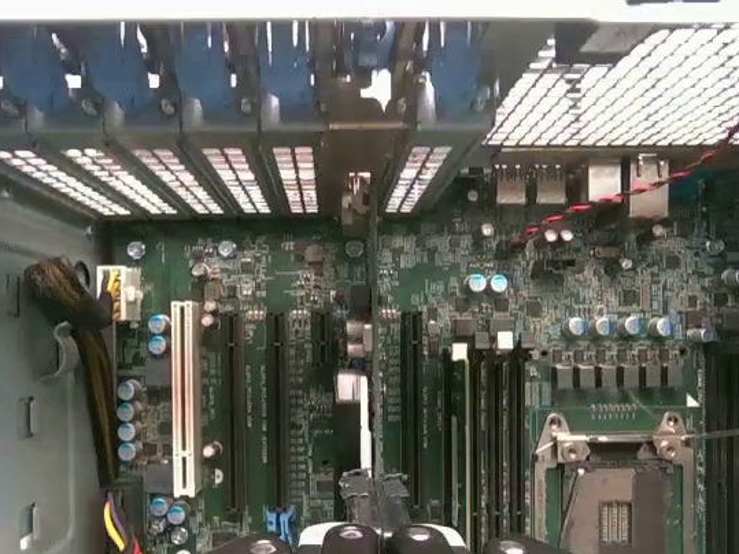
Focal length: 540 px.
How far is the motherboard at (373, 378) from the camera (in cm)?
25.3
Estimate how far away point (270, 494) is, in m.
0.247
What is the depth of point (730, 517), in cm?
25.2
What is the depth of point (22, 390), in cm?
18.7
